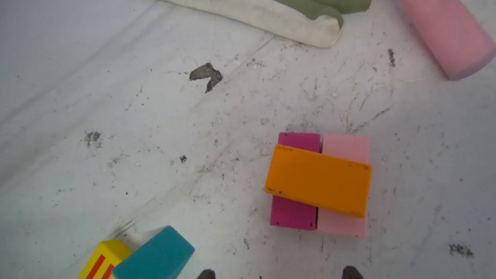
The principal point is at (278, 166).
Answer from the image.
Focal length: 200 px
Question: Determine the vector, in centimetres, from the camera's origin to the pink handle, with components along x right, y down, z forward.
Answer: [11.5, -6.8, 12.4]

